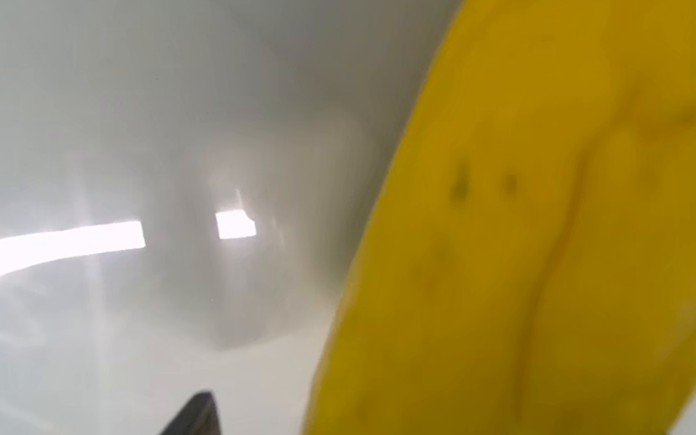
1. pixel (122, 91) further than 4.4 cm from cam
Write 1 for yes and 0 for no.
1
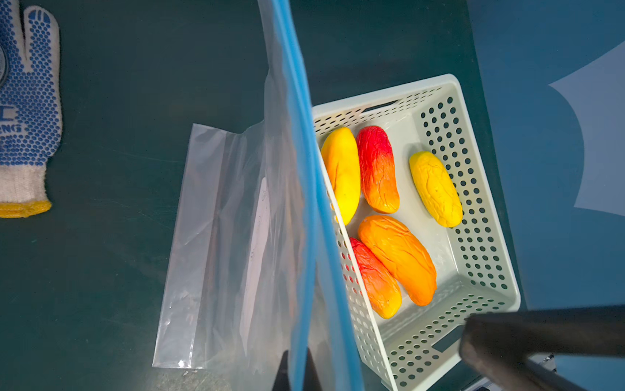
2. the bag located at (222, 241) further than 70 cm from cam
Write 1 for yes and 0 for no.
0
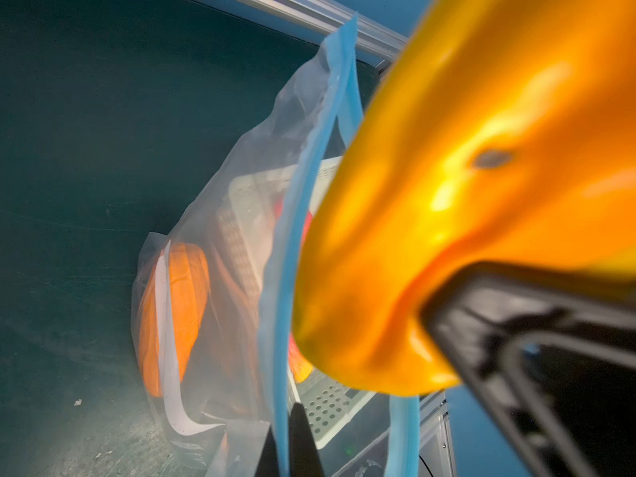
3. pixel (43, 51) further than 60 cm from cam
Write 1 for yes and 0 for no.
0
